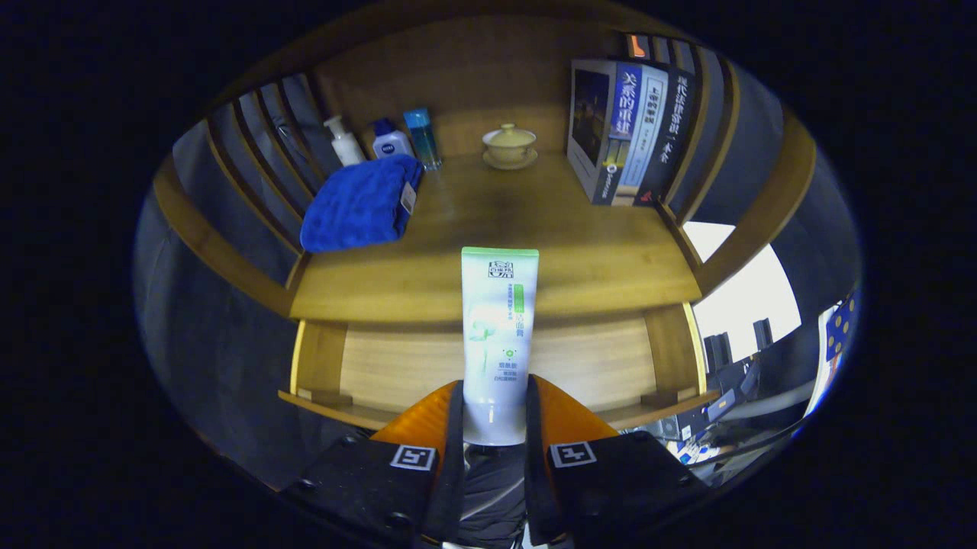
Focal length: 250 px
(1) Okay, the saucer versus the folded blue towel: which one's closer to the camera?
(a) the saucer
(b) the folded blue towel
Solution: (b)
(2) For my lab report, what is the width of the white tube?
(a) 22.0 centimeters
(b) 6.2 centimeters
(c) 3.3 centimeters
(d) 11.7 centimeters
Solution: (c)
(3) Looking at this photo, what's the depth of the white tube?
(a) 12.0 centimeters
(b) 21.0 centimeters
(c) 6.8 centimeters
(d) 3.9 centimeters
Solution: (a)
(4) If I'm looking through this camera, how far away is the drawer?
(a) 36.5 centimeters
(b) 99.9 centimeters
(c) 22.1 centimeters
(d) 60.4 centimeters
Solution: (a)
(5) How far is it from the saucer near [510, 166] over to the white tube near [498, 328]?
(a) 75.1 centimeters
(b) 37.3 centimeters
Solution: (b)
